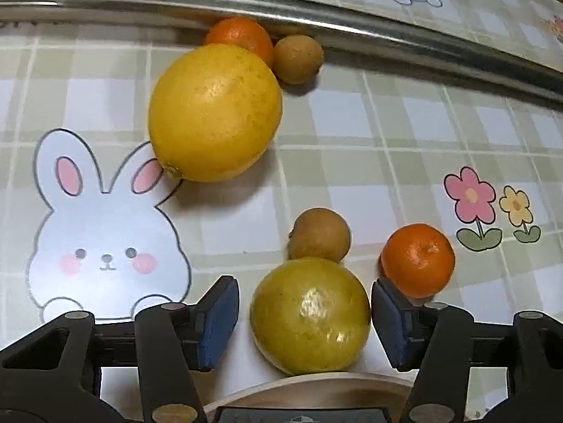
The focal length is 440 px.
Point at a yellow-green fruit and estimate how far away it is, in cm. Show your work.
Location: (309, 312)
Edges: (304, 258), (315, 372)
Apparent size = sqrt((315 - 304)^2 + (372 - 258)^2) = 115 px
Actual size ≈ 4.3 cm
Depth = focal length * actual size / apparent size = 440 * 4.3 / 115 = 16.5 cm
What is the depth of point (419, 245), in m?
0.20
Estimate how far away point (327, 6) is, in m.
0.24
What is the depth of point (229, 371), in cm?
16.4
